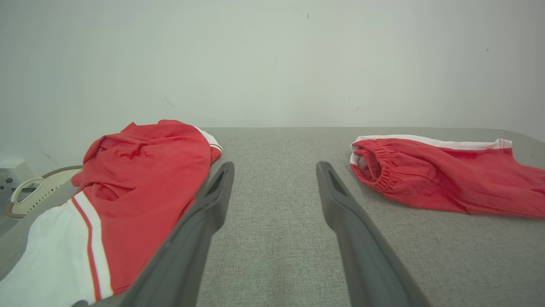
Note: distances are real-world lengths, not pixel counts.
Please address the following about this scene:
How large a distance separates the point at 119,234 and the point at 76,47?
1.990 ft

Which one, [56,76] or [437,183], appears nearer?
[437,183]

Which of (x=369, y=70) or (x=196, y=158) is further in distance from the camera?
(x=369, y=70)

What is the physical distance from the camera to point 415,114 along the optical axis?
654mm

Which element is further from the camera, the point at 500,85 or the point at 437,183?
the point at 500,85

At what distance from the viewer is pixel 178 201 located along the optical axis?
20.7 cm

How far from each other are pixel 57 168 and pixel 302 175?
818 millimetres

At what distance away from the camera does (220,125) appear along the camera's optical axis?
0.624 metres

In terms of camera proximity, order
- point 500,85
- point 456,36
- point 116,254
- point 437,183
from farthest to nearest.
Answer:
point 500,85 → point 456,36 → point 437,183 → point 116,254

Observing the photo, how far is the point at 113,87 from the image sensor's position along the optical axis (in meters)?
0.559

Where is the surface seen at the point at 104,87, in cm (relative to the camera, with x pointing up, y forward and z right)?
(16.9, 55.6, -45.9)

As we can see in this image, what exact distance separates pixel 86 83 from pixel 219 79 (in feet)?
1.202

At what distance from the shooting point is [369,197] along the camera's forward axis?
250 millimetres

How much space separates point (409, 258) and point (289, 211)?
0.397 ft

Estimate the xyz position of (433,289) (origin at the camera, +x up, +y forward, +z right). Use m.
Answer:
(-0.119, 0.168, 0.138)

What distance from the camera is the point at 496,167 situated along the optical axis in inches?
10.85

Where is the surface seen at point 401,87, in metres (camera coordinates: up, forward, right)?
(0.185, 0.613, 0.390)

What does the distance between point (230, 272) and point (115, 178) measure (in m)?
0.174

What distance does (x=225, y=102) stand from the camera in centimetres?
59.6

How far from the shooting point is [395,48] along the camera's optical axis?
56.6cm

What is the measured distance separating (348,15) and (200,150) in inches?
20.33

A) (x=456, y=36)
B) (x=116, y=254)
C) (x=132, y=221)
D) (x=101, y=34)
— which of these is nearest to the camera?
(x=116, y=254)

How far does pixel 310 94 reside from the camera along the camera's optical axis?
0.605 metres
